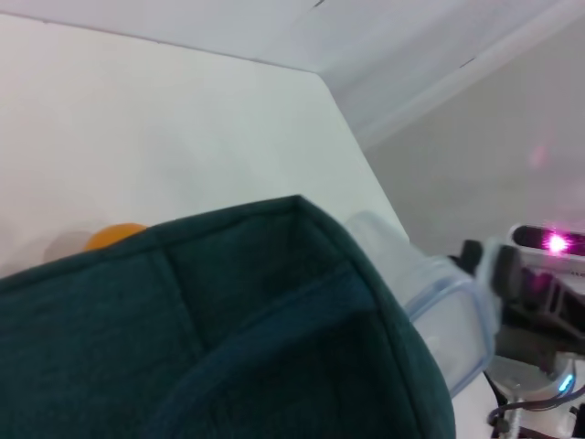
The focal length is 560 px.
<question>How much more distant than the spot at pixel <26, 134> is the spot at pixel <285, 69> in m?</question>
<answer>Approximately 0.38m.</answer>
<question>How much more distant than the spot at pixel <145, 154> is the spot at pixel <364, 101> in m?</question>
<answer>Approximately 0.63m.</answer>
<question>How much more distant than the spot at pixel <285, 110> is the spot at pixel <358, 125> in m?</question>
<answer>Approximately 0.56m.</answer>
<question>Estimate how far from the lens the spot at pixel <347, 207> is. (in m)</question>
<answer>Approximately 0.75m.</answer>
